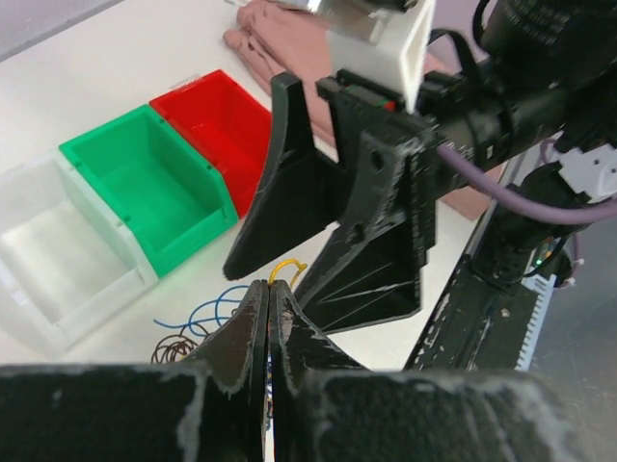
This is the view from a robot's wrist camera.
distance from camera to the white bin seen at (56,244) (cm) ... 48.4
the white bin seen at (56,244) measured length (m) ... 0.185
